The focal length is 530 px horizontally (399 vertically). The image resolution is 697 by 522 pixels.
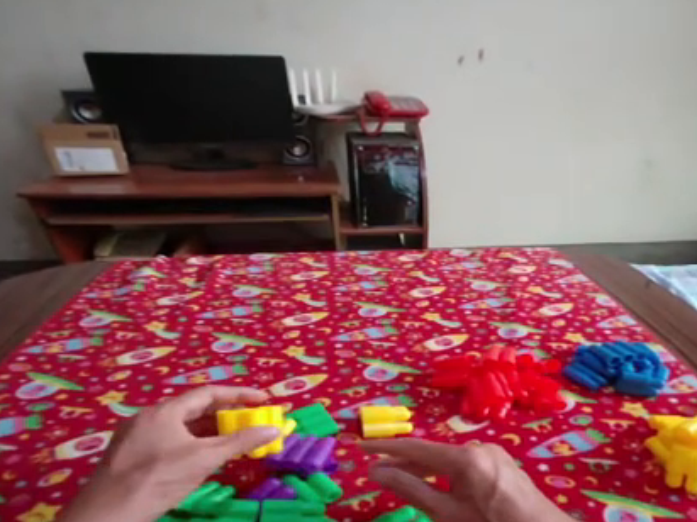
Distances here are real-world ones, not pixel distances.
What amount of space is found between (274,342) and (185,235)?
145.5 cm

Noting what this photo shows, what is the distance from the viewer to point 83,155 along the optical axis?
1.58 meters

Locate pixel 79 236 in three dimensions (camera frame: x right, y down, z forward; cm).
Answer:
(-77.6, -8.0, 173.7)

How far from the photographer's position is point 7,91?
1698 mm

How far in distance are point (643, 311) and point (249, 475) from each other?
0.54 m

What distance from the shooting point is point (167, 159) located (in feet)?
6.05

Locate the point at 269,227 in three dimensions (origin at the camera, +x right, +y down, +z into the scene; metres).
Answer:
(-0.261, -0.143, 1.968)

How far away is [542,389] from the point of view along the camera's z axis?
1.453 ft

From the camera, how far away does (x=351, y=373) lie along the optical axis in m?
0.52

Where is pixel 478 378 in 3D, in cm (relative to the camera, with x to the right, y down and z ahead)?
(11.7, 13.7, 45.2)

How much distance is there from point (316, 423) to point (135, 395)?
183 millimetres

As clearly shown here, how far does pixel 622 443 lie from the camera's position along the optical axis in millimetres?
392

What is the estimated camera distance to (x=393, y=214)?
99.04 inches

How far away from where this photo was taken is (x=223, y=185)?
1.73 m

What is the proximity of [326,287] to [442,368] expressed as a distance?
0.27 metres

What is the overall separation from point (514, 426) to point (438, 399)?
7.6cm

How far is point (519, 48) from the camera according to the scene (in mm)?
1796
